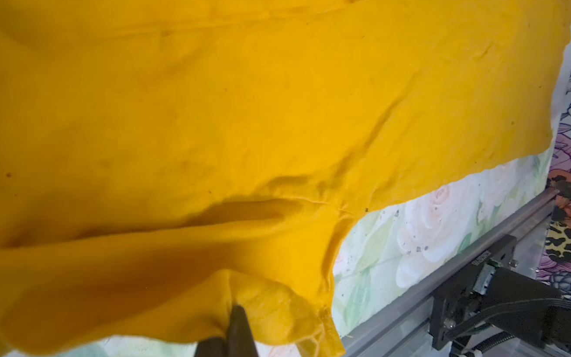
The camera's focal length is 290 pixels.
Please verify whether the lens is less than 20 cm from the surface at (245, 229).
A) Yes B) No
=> A)
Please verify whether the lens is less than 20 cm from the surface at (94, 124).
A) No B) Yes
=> B)
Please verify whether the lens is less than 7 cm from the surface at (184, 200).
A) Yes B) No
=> B)
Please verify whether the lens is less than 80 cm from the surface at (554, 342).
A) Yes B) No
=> A)
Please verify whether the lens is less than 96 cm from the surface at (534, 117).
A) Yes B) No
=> A)
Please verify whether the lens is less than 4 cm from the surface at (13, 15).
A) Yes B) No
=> B)
